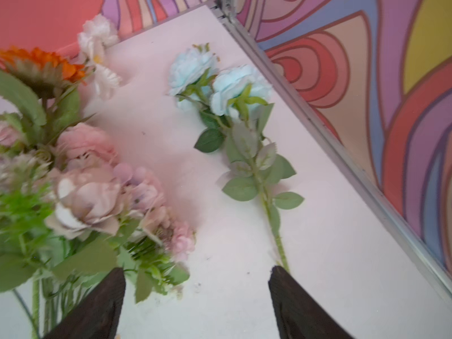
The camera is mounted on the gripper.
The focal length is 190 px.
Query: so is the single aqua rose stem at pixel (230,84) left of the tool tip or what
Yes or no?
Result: No
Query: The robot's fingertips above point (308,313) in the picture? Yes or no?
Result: Yes
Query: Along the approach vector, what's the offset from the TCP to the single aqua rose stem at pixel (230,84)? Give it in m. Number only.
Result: 0.192
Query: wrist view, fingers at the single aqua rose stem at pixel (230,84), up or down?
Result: up
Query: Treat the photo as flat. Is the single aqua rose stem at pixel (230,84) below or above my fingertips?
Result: Above
